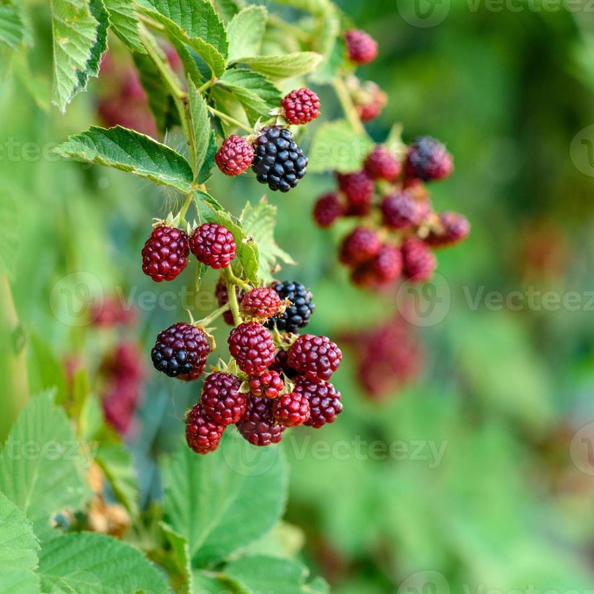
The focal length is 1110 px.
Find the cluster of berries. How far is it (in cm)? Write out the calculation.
Location: (255, 370)
Edges: (161, 371), (335, 344)
Apparent size = sqrt((335 - 161)^2 + (371 - 344)^2) = 176 px
Actual size: about 6.1 cm
Distance from the camera = focal length * actual size / apparent size = 1110 * 6.1 / 176 = 38.5 cm
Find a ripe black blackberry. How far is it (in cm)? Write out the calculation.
Location: (278, 159)
Edges: (269, 126), (288, 190)
Apparent size = sqrt((288 - 269)^2 + (190 - 126)^2) = 67 px
Actual size: about 2.3 cm
Distance from the camera = focal length * actual size / apparent size = 1110 * 2.3 / 67 = 38.1 cm
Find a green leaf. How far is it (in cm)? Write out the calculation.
Location: (42, 465)
Edges: (40, 395), (44, 537)
Apparent size = sqrt((44 - 40)^2 + (537 - 395)^2) = 142 px
Actual size: about 5.2 cm
Distance from the camera = focal length * actual size / apparent size = 1110 * 5.2 / 142 = 40.6 cm
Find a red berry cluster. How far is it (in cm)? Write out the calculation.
Location: (393, 217)
Edges: (361, 285), (425, 138)
Apparent size = sqrt((425 - 361)^2 + (285 - 138)^2) = 160 px
Actual size: about 7.3 cm
Distance from the camera = focal length * actual size / apparent size = 1110 * 7.3 / 160 = 50.6 cm
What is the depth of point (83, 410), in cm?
49.8
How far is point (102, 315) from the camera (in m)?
0.672
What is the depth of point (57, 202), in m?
0.647
